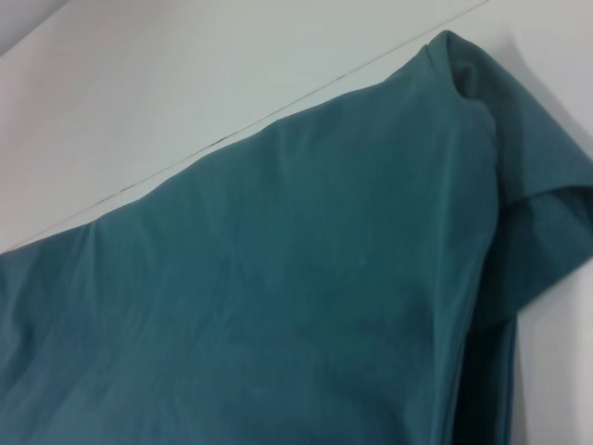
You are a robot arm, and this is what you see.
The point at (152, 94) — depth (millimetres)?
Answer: approx. 581 mm
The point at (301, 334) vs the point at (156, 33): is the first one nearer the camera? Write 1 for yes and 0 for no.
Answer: 1
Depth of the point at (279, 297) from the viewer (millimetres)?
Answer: approx. 306 mm
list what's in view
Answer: A piece of teal fabric on a pale surface with a thin seam line running across it.
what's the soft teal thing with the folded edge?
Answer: a piece of cloth, maybe a garment
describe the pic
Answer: A close-up of dark teal cloth lying on a whitish surface, bunched and folded over on the right side.
